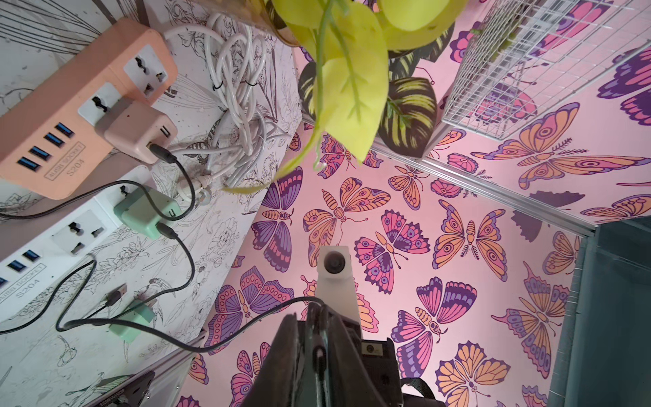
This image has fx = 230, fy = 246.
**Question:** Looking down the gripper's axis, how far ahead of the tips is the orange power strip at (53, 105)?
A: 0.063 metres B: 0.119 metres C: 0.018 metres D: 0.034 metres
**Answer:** B

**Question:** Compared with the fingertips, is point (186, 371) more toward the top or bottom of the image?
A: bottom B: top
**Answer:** A

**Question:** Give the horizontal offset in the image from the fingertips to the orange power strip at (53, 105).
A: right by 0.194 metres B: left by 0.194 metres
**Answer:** B

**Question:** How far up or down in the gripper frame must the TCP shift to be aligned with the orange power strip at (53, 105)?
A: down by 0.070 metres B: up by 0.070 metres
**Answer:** B

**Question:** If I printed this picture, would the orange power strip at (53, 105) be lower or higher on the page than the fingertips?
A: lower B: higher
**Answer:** B

